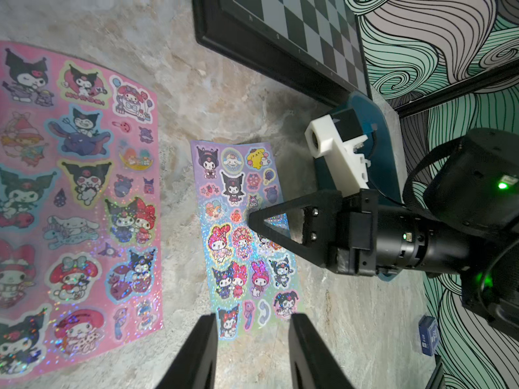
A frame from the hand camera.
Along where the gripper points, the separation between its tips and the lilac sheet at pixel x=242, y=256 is 105 mm.
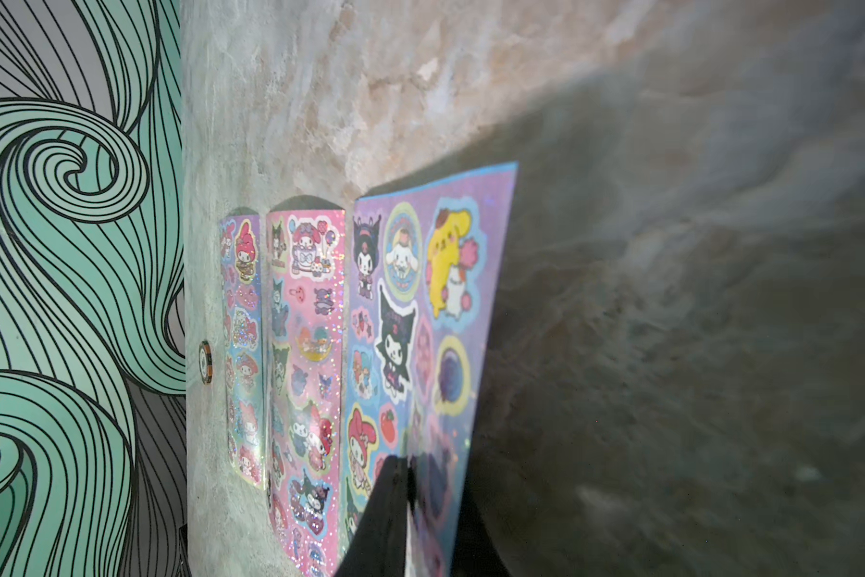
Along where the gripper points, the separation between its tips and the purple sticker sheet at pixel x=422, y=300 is 13 mm.
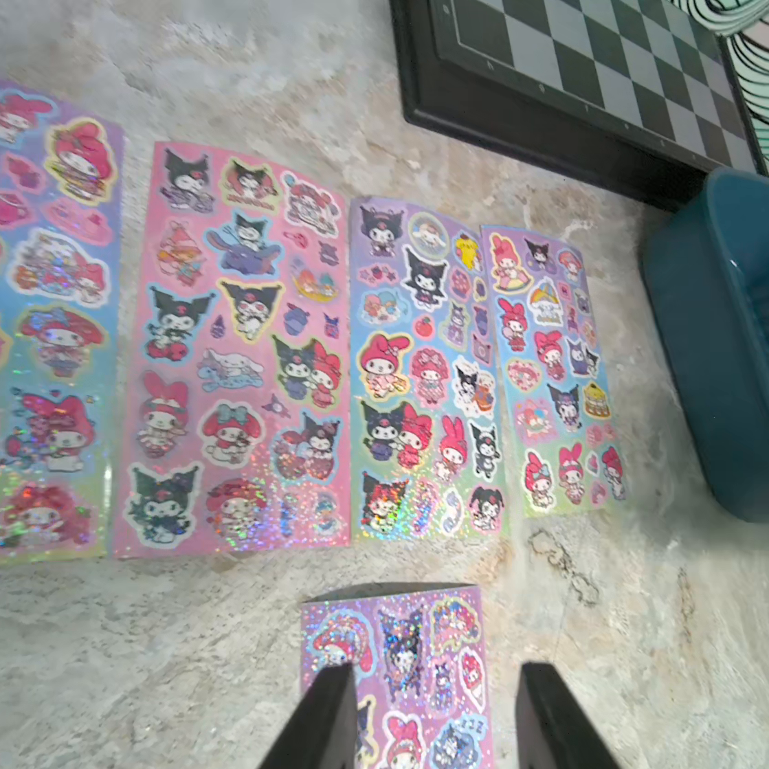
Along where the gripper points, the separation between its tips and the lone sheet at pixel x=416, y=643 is 81 mm.
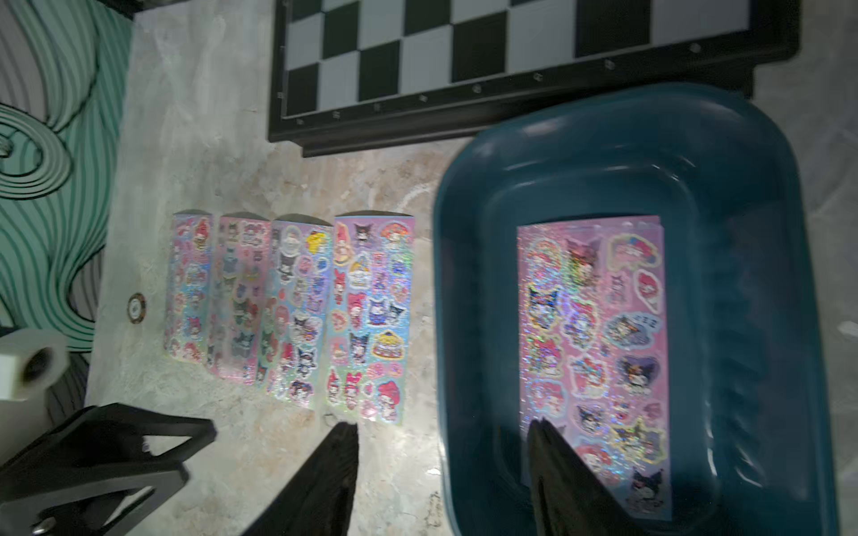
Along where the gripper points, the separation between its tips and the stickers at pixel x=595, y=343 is 99 mm.
